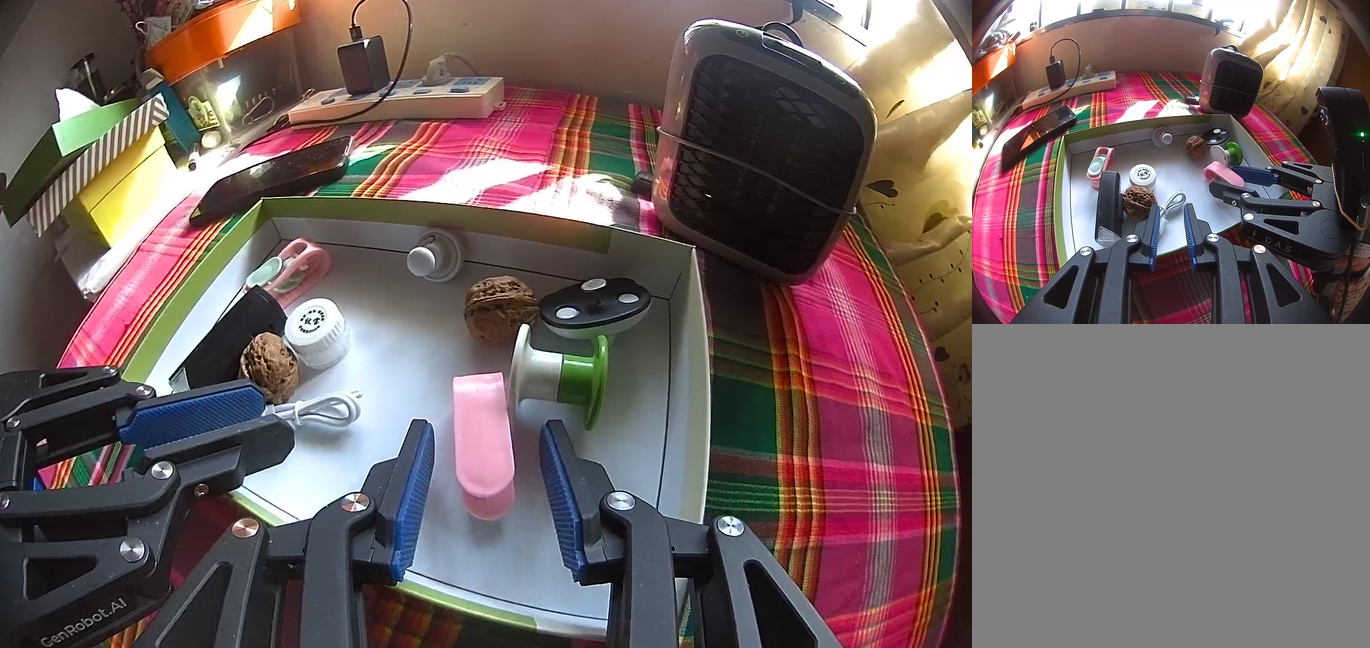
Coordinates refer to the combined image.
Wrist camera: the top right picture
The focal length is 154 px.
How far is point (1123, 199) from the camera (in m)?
0.13
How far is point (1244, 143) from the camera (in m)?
0.21
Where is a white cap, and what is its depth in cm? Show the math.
Location: (1143, 176)
Endpoints: (1129, 171), (1155, 179)
Size in pixels = √((1155 - 1129)² + (179 - 171)²) = 27 px
True size ≈ 2.7 cm
Distance = focal length × true size / size in pixels = 154 × 2.7 / 27 = 15.4 cm
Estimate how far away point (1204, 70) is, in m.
0.23
